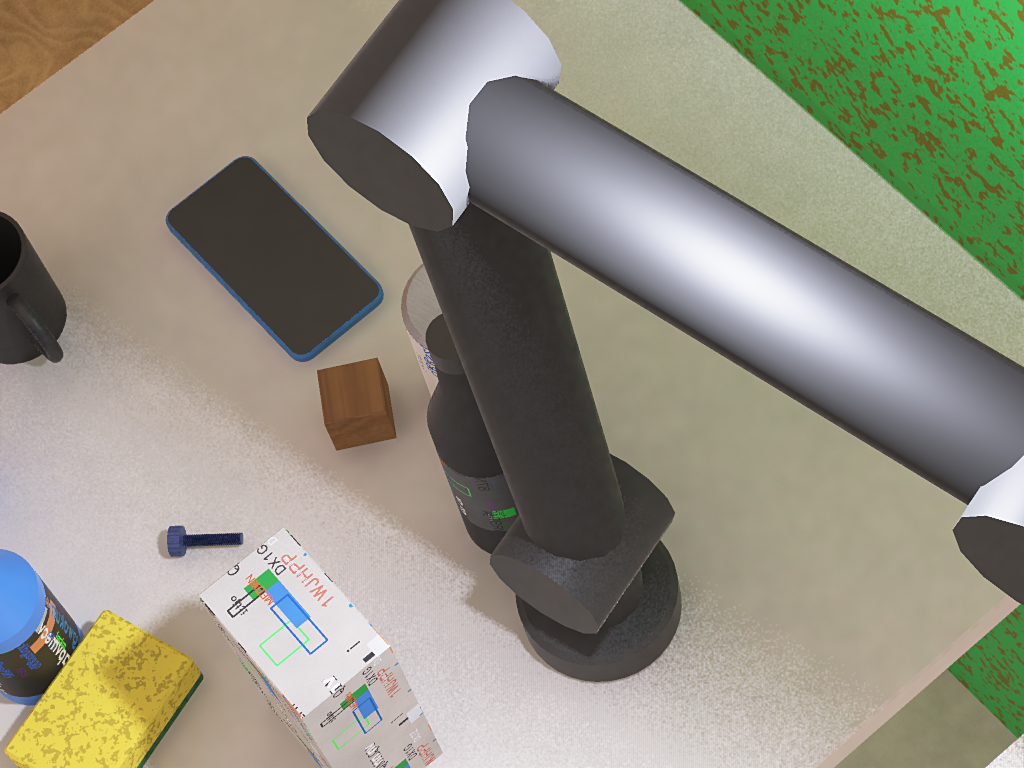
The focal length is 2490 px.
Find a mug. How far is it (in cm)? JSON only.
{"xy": [27, 300], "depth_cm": 158.6}
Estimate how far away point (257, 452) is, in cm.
157.9
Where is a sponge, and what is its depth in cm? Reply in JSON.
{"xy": [107, 701], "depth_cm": 148.2}
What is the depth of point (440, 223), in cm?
102.5
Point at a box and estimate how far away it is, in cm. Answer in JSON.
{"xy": [319, 661], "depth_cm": 131.8}
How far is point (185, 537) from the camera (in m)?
1.544
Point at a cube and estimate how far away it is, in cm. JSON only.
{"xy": [356, 404], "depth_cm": 154.1}
